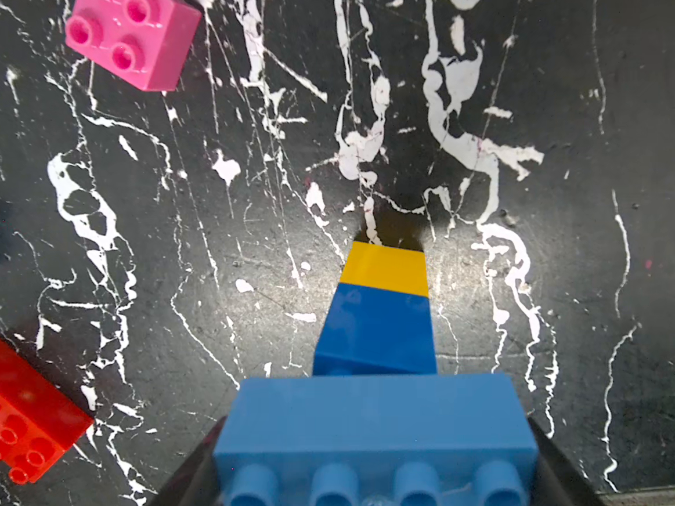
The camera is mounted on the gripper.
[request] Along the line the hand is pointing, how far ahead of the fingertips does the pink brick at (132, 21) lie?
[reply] approximately 83mm
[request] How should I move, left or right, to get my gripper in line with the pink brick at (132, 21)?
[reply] left
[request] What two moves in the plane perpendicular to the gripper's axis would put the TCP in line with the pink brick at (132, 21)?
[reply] left 87mm and up 83mm
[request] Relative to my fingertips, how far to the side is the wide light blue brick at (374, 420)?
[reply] left 2mm
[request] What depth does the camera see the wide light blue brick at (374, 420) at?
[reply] approximately 75mm
